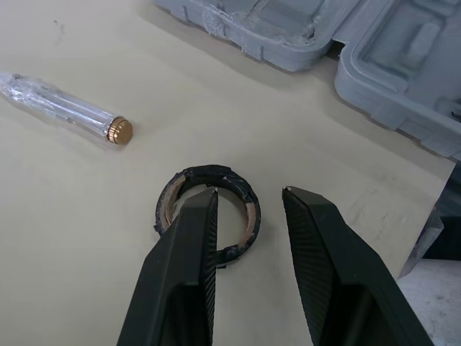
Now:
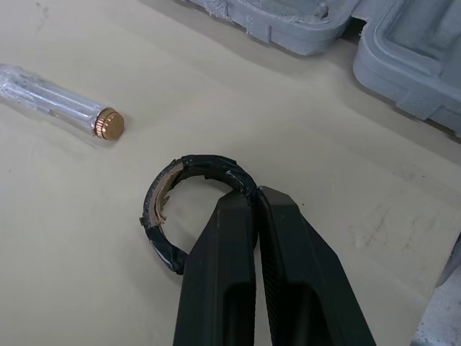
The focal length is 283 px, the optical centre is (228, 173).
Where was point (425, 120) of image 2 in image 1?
[395, 130]
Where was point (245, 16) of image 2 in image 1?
[240, 36]
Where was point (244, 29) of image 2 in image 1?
[239, 48]
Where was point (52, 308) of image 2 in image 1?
[71, 288]
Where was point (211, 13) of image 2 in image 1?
[210, 32]
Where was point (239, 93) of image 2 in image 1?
[234, 104]
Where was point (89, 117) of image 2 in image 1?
[103, 124]
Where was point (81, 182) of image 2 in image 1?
[94, 181]
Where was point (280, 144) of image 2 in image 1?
[269, 150]
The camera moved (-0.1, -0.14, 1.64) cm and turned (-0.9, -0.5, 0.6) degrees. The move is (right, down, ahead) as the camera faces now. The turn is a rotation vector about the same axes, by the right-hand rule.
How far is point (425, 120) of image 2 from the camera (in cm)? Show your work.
Match in image 1: (395, 130)
Lens distortion: small
Corrected for the turn = (395, 130) rotated by (0.9, 0.5, -0.6) degrees = (398, 123)
Parallax in x = 398 − 425 = -27 px
Pixels from centre = 398 − 228 = 170 px
Depth = (focal length × move right − pixels from centre × move ahead) ÷ parallax = (283 × (-0.1) − 170 × 1.64) ÷ (-27) = (-28.3 − 278.8) ÷ (-27) = -307.1 ÷ (-27) = 11.4 cm
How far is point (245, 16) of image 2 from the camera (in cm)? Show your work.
Match in image 1: (240, 36)
Lens distortion: small
Corrected for the turn = (240, 36) rotated by (0.9, 0.5, -0.6) degrees = (241, 30)
Parallax in y = 30 − 16 = 14 px
Pixels from centre = 30 − 173 = -143 px
Depth = (focal length × move down − pixels from centre × move ahead) ÷ parallax = (283 × (-0.14) − (-143) × 1.64) ÷ 14 = (-39.62 − (-234.52)) ÷ 14 = 194.9 ÷ 14 = 13.9 cm
